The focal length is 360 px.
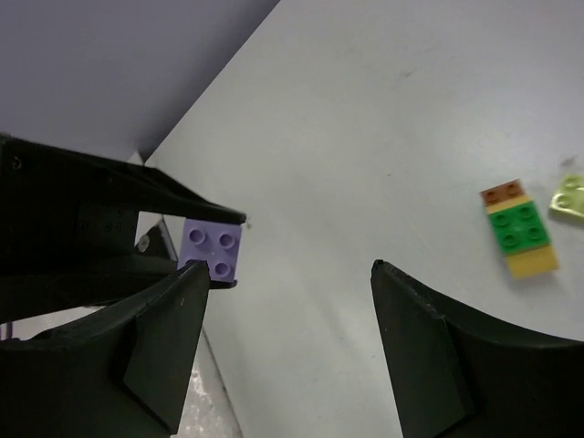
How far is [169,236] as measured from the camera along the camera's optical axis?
1.921 feet

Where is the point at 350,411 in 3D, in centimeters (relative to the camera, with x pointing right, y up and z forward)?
(6.2, -19.4, 35.6)

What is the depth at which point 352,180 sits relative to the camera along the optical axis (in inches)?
16.50

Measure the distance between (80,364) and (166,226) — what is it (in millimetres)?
560

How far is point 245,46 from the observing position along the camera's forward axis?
1.966 ft

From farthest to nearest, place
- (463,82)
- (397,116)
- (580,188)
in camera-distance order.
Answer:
1. (397,116)
2. (463,82)
3. (580,188)

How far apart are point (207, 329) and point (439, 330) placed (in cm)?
45.4

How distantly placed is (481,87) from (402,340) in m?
0.35

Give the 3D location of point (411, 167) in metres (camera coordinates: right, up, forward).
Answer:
(0.131, 0.053, 0.382)

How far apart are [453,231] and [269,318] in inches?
9.10

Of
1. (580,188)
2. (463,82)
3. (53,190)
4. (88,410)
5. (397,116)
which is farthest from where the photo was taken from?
(397,116)

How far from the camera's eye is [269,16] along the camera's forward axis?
0.58 meters

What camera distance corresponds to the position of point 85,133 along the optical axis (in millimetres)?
650

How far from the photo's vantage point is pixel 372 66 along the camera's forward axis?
44.2cm

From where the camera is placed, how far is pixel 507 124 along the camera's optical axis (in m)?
0.34

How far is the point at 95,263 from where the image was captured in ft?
0.64

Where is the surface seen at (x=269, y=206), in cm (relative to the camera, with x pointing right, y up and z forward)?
(-2.5, 1.4, 48.0)

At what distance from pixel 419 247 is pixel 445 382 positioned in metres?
0.30

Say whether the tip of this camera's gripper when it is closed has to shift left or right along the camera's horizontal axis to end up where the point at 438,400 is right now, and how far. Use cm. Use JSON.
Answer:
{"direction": "right", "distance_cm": 3.4}

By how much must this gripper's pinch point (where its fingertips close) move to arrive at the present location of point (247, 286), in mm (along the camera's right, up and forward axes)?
(-53, -68, 320)

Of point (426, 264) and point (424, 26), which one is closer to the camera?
point (426, 264)

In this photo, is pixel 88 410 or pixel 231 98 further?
pixel 231 98

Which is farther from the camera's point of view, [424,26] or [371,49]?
[371,49]

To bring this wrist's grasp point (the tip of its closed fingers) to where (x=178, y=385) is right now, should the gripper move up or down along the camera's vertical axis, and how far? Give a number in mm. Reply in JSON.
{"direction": "down", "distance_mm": 32}

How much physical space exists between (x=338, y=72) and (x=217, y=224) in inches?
13.78

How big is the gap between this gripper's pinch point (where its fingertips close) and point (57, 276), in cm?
11.1

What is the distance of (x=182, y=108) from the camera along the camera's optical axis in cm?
69.8
